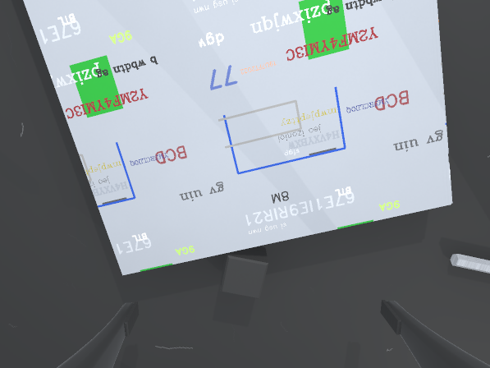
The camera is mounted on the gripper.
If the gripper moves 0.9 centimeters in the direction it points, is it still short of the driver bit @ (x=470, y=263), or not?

yes

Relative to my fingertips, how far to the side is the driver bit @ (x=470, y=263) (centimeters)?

10.3 centimeters to the right or so.

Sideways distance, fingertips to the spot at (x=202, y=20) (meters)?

0.023 meters to the left, approximately.

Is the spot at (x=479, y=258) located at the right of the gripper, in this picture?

yes

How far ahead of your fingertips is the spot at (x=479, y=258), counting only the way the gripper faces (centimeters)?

Approximately 2.6 centimeters.

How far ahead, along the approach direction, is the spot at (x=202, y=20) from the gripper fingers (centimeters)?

Roughly 0.7 centimeters ahead of the tips.

